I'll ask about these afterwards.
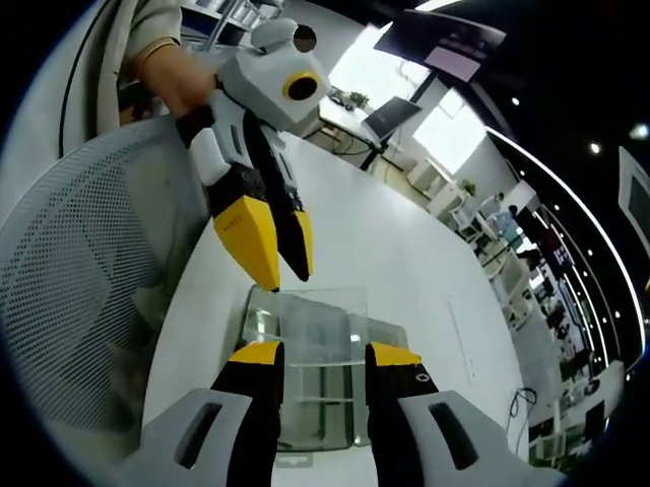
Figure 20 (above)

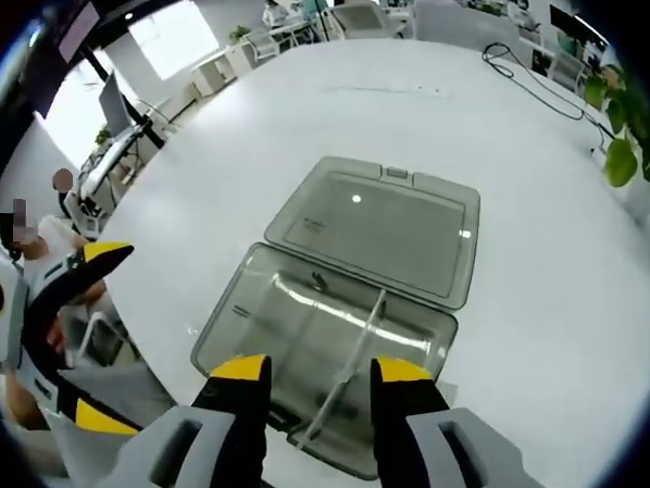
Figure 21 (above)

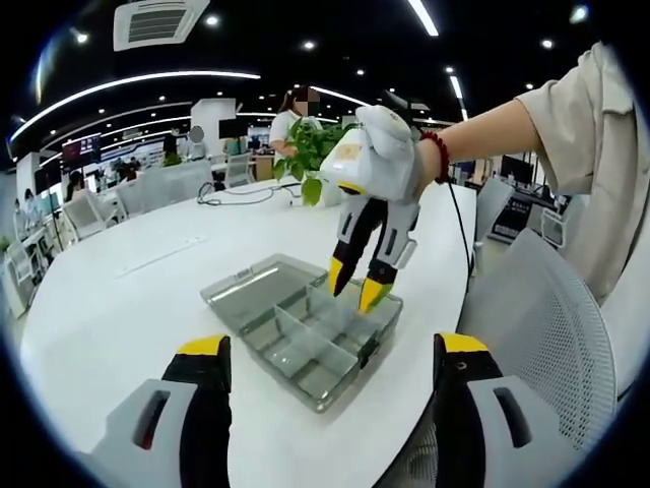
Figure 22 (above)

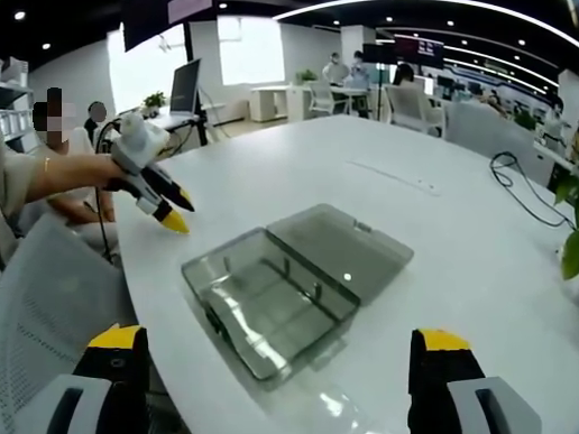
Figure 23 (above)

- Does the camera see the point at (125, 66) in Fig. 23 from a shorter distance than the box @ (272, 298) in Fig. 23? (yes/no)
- No.
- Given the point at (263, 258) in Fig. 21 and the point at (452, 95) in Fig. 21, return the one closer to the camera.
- The point at (263, 258) in Fig. 21.
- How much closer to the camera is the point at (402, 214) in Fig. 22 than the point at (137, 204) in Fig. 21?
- 209mm.
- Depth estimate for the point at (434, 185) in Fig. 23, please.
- 484mm.
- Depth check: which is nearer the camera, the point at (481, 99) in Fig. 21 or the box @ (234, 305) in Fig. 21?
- The box @ (234, 305) in Fig. 21.
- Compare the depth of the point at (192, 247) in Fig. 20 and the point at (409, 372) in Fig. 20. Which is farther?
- The point at (192, 247) in Fig. 20.
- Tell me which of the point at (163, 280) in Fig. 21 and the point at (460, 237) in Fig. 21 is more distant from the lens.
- The point at (163, 280) in Fig. 21.
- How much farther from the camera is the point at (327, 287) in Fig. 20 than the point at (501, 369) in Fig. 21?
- 197mm.
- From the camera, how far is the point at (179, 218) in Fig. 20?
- 223mm.
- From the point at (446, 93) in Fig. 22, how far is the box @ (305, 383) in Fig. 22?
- 5879mm.
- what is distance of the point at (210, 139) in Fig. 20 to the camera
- 87mm.
